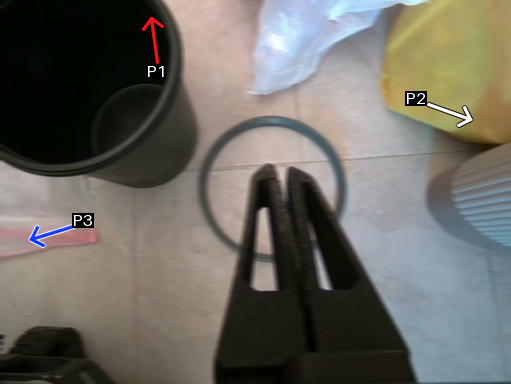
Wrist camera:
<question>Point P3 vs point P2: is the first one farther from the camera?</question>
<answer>Yes</answer>
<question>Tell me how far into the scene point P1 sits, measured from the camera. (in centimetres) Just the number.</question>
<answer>44.4</answer>
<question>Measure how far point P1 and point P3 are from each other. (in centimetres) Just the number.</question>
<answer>44.0</answer>
